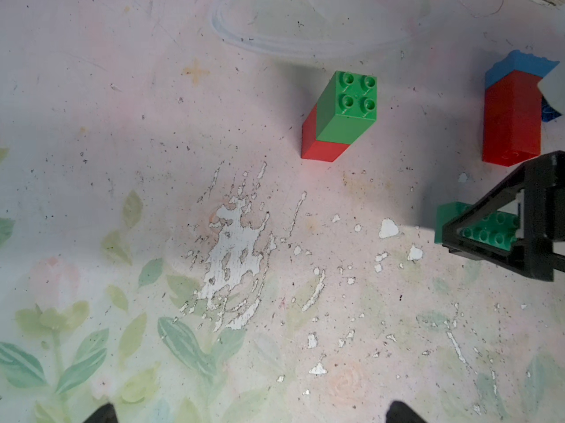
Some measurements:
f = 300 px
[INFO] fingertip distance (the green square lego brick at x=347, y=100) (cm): 19.4
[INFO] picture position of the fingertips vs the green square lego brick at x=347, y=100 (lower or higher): lower
